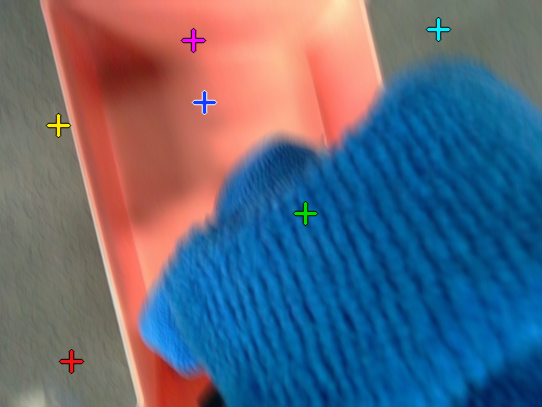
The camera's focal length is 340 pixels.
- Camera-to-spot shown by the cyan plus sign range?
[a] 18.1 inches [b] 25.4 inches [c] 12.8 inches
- [a] 18.1 inches
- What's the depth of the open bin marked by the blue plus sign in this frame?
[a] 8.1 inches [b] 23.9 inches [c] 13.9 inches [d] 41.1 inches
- [c] 13.9 inches
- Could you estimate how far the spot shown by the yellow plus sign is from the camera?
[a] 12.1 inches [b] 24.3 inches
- [a] 12.1 inches
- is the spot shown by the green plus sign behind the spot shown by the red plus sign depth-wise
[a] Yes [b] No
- [b] No
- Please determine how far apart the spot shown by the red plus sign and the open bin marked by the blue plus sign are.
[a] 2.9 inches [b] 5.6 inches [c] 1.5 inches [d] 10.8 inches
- [d] 10.8 inches
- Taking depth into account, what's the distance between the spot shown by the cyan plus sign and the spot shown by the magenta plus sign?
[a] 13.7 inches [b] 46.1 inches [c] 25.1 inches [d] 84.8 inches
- [a] 13.7 inches
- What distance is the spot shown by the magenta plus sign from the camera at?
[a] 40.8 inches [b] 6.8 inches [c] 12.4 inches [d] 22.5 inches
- [c] 12.4 inches
